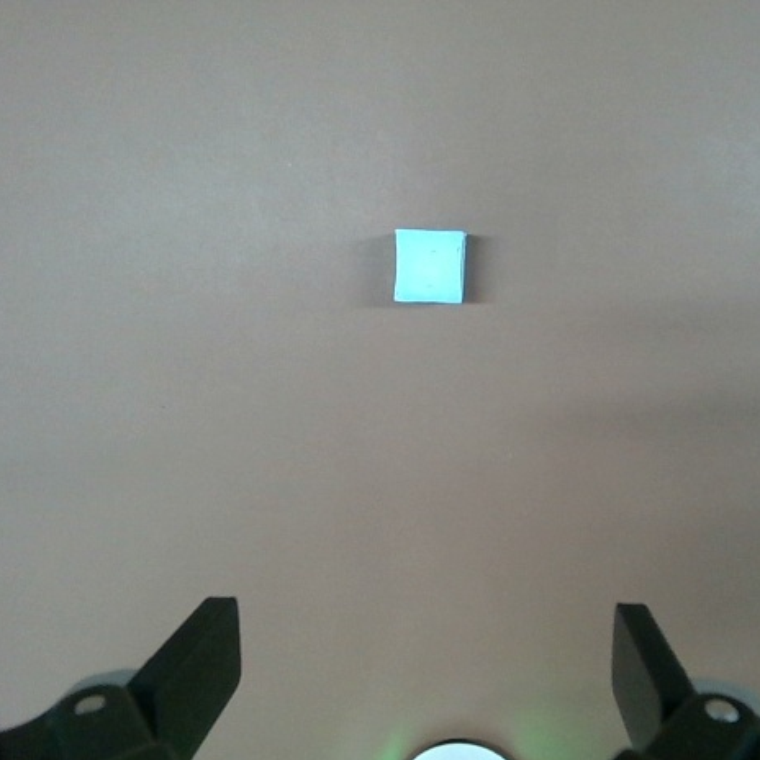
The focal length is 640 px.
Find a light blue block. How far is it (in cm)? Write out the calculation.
Location: (431, 254)
Edge pixels: (428, 301), (430, 231)
Apparent size = sqrt((430 - 428)^2 + (301 - 231)^2) = 70 px
Real size: about 5.9 cm
Depth = focal length * real size / apparent size = 640 * 5.9 / 70 = 53.9 cm
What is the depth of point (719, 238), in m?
0.589
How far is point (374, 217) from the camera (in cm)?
59.3
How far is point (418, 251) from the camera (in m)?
0.541
